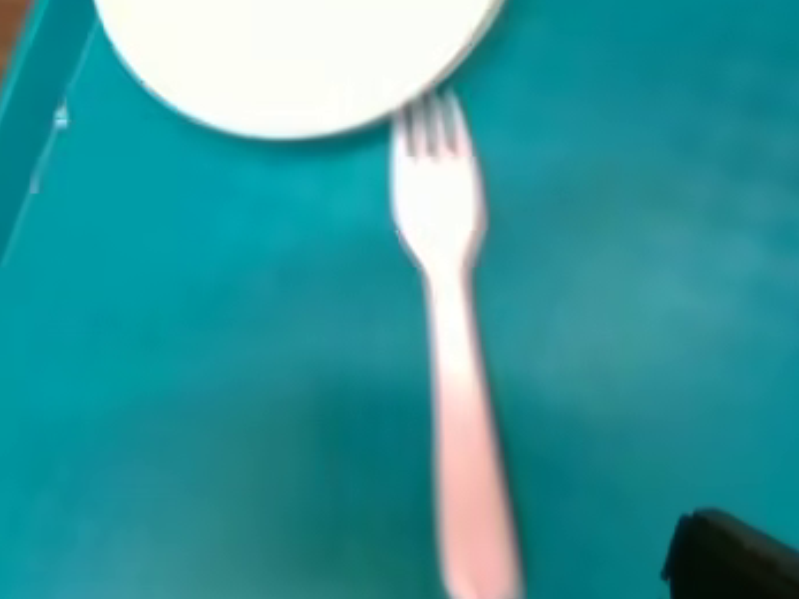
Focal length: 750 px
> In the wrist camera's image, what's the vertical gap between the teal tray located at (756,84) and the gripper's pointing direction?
Up: 0.030 m.
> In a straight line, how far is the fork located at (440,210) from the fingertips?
0.150 m.
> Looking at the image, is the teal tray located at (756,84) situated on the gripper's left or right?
Right.
